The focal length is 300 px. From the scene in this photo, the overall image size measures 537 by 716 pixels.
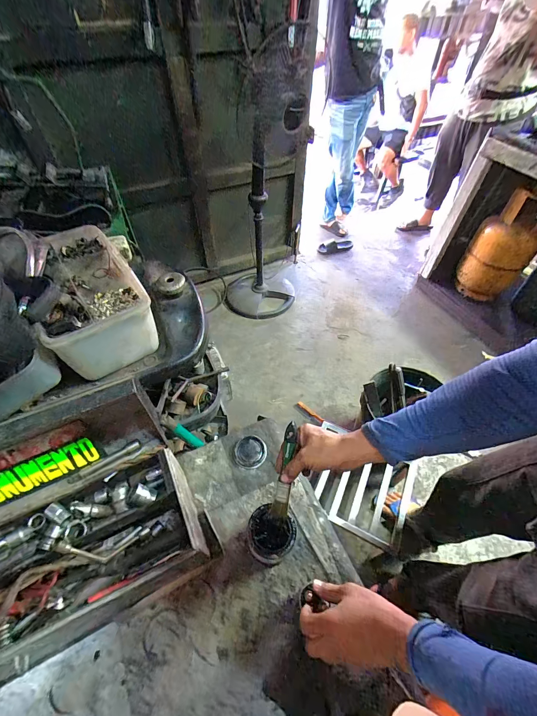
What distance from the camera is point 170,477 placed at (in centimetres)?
54.4

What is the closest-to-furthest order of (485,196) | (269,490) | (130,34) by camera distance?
(269,490) < (130,34) < (485,196)

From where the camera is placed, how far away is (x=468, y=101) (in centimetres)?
161.3

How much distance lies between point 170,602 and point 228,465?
0.257 m

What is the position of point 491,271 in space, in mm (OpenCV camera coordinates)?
(1209, -471, 1643)

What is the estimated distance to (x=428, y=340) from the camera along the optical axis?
1744mm

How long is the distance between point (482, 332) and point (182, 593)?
187.9 centimetres

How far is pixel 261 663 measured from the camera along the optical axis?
1.611 feet

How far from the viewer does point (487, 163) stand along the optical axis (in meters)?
1.340

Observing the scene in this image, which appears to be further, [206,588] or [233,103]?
[233,103]

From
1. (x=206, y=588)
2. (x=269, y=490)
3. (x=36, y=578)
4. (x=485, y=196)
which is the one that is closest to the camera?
(x=36, y=578)

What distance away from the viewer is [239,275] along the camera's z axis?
7.006ft

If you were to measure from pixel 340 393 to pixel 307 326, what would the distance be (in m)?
0.504

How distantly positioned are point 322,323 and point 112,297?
4.762 ft

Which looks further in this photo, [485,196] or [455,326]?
[455,326]

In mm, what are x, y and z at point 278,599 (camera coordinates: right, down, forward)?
(18, 432, 542)

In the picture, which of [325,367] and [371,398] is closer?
[371,398]

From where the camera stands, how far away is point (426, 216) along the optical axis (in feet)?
7.908

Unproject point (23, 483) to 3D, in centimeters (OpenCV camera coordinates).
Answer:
(-41.5, 21.2, 51.3)

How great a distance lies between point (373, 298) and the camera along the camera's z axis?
6.570 ft

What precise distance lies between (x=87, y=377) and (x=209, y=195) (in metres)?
1.453

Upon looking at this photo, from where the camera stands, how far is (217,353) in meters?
1.390

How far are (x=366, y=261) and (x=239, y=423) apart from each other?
5.284ft
